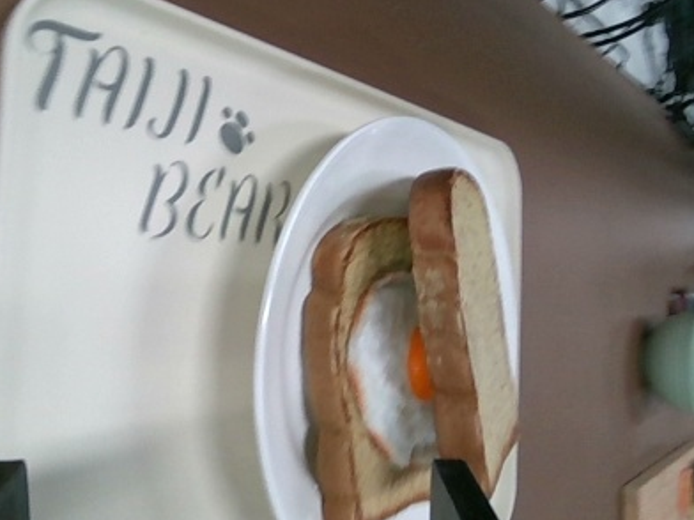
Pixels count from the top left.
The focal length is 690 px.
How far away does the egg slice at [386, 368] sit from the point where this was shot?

Maybe 31.9 centimeters.

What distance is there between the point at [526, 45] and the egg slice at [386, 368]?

Around 33.5 centimeters.

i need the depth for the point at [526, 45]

54.3 centimeters.

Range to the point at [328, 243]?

Roughly 31.1 centimeters from the viewpoint.

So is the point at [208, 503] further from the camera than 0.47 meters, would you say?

no

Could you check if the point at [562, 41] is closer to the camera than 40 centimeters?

no

